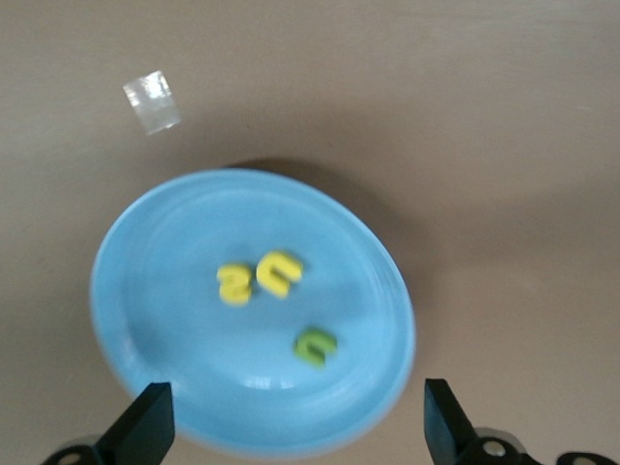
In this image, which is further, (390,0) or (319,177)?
(319,177)

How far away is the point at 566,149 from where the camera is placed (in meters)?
0.216

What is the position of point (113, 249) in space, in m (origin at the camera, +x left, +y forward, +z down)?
(0.115, 0.254, 0.010)

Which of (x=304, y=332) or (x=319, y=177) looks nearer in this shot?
(x=319, y=177)

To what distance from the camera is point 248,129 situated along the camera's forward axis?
9.34 inches

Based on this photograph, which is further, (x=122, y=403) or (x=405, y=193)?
(x=122, y=403)

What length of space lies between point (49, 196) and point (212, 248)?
0.109 meters

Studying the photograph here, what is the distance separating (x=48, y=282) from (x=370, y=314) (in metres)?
0.218

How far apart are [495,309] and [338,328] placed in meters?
0.097

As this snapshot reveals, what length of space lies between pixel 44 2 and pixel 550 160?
0.281 meters

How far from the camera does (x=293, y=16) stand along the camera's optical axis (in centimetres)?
21.3

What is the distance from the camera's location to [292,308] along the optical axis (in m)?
0.267

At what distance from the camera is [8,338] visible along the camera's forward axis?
31.9cm

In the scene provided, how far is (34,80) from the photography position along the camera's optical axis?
0.245m

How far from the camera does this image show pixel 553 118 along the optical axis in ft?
0.695

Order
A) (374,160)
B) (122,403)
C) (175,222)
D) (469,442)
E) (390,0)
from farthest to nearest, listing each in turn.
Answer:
(122,403) > (175,222) > (374,160) > (390,0) > (469,442)

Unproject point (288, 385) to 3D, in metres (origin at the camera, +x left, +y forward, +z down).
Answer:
(0.015, 0.289, 0.104)

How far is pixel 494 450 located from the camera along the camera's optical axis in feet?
0.332

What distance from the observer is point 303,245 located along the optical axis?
250mm

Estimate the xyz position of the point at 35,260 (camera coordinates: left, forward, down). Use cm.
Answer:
(18.3, 29.1, 1.9)

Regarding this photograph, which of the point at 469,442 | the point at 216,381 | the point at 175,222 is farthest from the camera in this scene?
the point at 216,381

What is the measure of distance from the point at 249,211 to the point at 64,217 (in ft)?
0.411

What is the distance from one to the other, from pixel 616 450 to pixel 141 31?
1.296ft
